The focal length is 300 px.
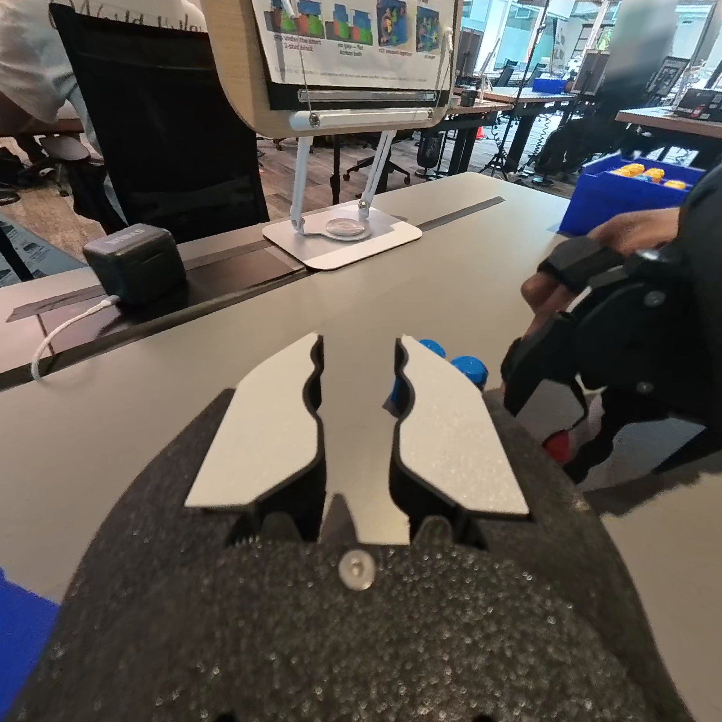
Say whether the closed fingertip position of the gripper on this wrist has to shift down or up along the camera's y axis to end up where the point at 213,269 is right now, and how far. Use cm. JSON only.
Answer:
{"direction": "up", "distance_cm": 10.7}

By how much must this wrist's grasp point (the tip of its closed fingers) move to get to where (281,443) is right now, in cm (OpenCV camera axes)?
(-1.9, 3.0, -6.8)

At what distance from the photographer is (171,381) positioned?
259 millimetres

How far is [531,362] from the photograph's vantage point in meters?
0.145

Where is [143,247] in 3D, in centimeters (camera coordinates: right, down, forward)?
(-22.0, -11.5, 30.5)

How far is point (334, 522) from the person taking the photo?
0.191 m

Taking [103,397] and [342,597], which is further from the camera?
[103,397]

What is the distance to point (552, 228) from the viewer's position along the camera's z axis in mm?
577

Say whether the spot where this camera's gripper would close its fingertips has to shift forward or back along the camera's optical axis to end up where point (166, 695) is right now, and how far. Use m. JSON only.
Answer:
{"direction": "back", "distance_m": 0.106}

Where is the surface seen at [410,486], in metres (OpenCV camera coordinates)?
(0.011, 0.029, 0.070)

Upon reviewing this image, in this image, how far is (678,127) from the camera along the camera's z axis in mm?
1217

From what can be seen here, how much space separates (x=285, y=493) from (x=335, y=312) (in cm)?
29.1

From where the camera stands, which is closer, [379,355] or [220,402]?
[220,402]

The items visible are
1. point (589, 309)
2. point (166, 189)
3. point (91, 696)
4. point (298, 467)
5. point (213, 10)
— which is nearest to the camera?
point (91, 696)

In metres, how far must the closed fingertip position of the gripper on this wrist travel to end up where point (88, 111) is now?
1.055

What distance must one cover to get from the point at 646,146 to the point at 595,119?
8.766 feet

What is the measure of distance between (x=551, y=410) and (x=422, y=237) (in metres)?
0.421

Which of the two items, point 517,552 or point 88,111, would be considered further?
point 88,111

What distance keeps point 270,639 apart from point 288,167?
4.038 m

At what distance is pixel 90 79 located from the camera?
685mm

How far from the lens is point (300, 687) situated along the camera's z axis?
38 mm

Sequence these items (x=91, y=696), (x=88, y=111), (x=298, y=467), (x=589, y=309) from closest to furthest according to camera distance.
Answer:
(x=91, y=696), (x=298, y=467), (x=589, y=309), (x=88, y=111)

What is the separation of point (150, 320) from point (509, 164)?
14.350ft

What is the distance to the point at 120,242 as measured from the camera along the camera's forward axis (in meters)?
0.301

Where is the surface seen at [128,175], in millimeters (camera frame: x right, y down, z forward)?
(-672, -537, 876)

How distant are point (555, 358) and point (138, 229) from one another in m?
0.399

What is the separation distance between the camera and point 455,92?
2.573 m
